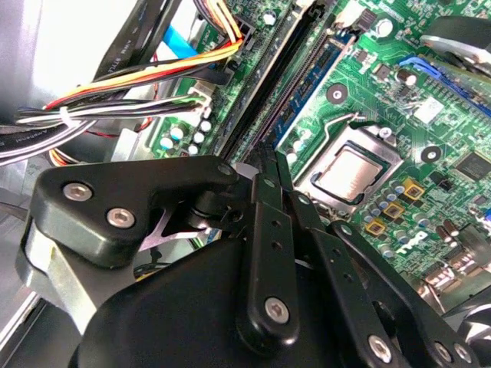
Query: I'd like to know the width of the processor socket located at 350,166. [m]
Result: That'd be about 0.056 m.
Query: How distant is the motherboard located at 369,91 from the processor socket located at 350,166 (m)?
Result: About 0.046 m apart.
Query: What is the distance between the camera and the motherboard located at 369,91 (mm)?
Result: It's 171 mm away.
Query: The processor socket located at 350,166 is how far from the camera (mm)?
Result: Close to 191 mm.
